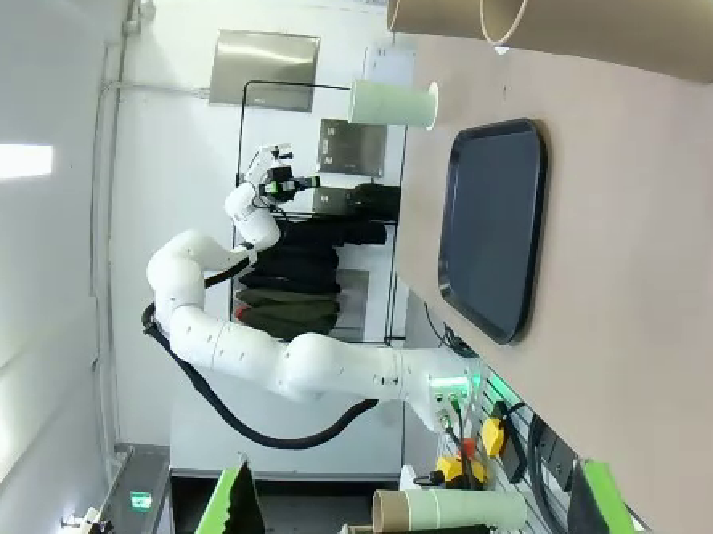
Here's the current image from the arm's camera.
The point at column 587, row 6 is 12.4 centimeters above the table.
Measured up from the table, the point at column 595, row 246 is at 0.0 centimeters.
